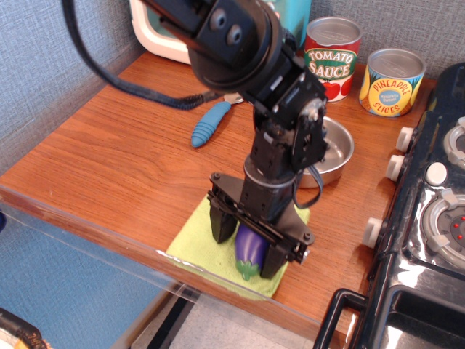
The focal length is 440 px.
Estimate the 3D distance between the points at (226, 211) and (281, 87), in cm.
16.2
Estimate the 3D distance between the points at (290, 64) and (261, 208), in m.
0.137
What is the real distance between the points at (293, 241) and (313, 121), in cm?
11.5
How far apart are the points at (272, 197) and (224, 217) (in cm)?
7.5
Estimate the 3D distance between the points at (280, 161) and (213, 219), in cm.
11.0
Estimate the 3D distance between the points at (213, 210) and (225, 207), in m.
0.011
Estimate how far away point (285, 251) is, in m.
0.348
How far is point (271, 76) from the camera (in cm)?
23.0
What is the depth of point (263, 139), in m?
0.303
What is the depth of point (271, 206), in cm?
33.5
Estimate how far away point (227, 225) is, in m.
0.406
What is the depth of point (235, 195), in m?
0.362
